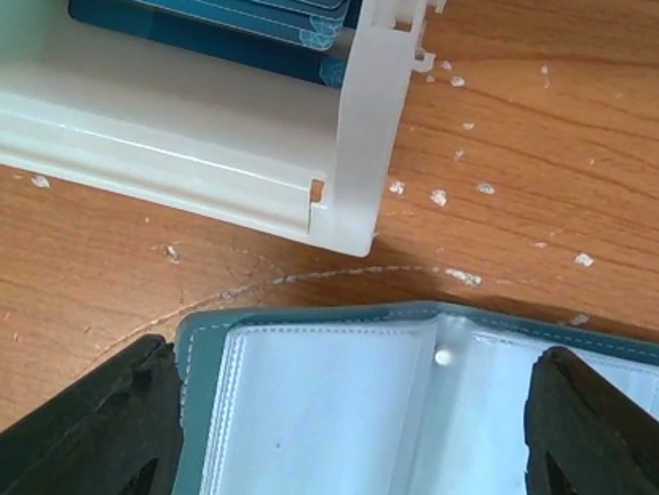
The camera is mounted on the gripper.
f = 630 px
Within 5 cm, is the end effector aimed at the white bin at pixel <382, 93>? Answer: Yep.
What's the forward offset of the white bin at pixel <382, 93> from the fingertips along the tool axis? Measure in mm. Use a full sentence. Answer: Along the tool axis, the white bin at pixel <382, 93> sits beyond the tool tip by 34 mm.
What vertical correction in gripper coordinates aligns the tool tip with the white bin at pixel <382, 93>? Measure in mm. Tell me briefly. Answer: Move 31 mm up.
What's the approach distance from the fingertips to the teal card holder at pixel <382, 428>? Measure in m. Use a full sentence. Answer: The approach depth from the fingertips to the teal card holder at pixel <382, 428> is about 0.049 m.
